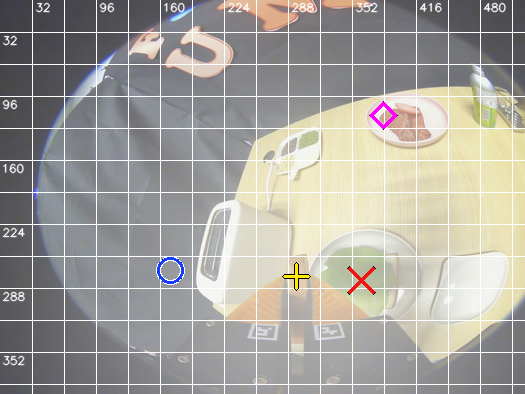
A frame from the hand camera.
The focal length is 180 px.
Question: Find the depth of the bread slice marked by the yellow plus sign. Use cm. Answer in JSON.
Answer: {"answer_cm": 11.7}

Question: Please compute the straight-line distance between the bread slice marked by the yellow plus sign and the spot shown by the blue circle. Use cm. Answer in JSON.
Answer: {"answer_cm": 93.3}

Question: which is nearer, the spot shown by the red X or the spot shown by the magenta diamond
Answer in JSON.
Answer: {"answer": "spot shown by the red X"}

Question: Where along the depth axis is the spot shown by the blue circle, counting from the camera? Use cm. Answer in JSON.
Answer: {"answer_cm": 79.0}

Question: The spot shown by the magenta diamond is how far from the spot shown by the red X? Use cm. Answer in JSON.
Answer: {"answer_cm": 41.9}

